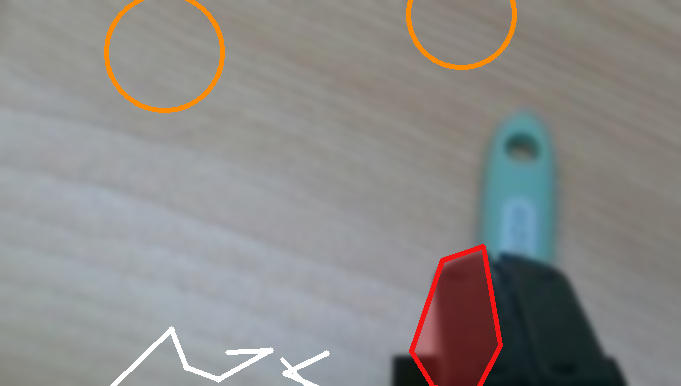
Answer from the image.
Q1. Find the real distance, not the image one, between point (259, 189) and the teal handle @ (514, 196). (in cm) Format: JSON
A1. {"value_cm": 5.4}

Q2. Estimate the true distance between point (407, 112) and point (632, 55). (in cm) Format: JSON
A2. {"value_cm": 5.5}

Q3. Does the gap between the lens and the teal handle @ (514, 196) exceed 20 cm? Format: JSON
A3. {"value": false}

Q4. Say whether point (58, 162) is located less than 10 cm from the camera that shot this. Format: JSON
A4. {"value": false}

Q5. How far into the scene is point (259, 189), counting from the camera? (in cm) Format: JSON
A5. {"value_cm": 16.1}

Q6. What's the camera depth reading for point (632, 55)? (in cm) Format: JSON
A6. {"value_cm": 16.7}

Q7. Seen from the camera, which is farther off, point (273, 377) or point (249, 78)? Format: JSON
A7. {"value": "point (249, 78)"}

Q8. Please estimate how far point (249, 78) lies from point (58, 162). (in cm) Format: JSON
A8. {"value_cm": 4.5}

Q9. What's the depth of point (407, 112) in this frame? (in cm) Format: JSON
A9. {"value_cm": 16.5}

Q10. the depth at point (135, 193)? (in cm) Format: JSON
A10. {"value_cm": 16.3}

